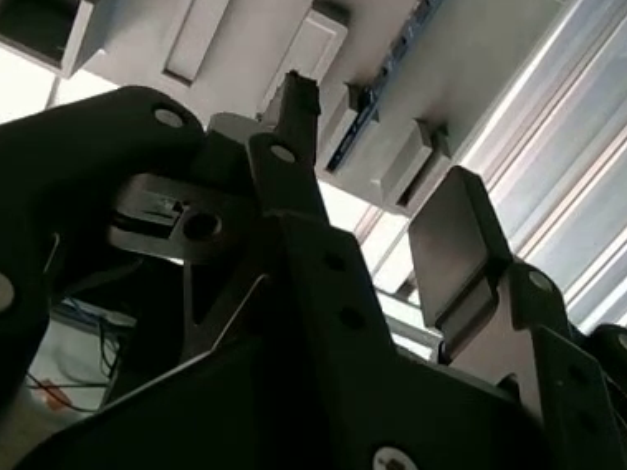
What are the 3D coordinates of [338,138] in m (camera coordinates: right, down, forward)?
(0.011, -0.041, 0.275)

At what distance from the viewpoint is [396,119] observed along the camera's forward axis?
0.292m

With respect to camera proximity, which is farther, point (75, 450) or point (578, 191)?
point (578, 191)

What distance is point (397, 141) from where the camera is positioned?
298 millimetres

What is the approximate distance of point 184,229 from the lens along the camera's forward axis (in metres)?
0.106

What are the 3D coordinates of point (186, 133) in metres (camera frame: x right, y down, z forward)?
(-0.021, -0.017, 0.109)

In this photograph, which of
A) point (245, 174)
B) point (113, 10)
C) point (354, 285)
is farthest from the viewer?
point (113, 10)

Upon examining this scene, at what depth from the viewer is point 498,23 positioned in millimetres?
266

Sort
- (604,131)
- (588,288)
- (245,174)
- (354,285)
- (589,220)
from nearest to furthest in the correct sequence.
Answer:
(354,285)
(245,174)
(604,131)
(589,220)
(588,288)

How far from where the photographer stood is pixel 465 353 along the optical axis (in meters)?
0.116

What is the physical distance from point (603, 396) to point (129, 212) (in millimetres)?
76

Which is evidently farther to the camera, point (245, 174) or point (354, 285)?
point (245, 174)

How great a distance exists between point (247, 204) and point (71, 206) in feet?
0.094

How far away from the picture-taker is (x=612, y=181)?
1.022 feet

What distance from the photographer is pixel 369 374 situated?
0.077 metres

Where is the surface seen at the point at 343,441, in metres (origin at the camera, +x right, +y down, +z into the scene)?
(0.003, 0.021, 0.068)

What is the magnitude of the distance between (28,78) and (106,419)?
0.269 m

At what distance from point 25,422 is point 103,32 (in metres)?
0.226

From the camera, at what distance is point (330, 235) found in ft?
0.316

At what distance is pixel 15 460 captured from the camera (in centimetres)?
6.8

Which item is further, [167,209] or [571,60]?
[571,60]

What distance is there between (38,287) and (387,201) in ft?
0.753

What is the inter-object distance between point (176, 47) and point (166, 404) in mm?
224
